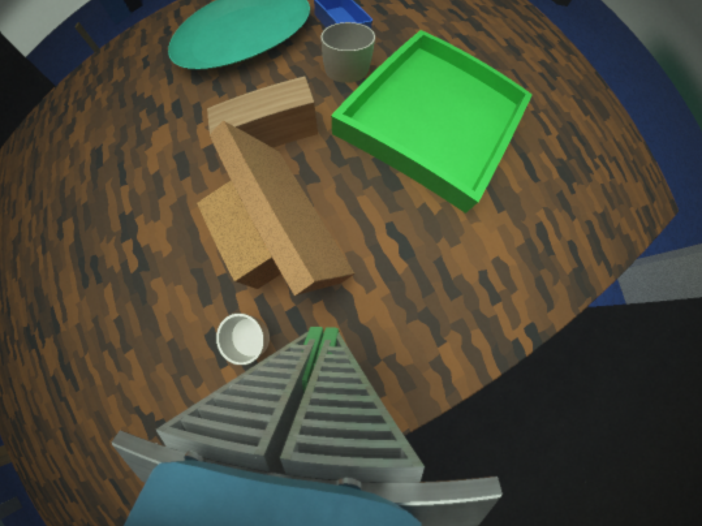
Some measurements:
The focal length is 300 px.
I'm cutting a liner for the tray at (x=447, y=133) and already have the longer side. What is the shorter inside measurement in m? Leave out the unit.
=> 0.129
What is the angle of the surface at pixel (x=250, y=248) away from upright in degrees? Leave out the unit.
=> 90
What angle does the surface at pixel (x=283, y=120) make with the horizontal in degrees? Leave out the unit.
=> 90
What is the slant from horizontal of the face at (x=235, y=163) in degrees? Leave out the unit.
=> 21
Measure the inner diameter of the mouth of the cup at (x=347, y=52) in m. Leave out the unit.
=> 0.049
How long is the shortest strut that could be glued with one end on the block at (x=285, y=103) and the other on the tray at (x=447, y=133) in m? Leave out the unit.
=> 0.013
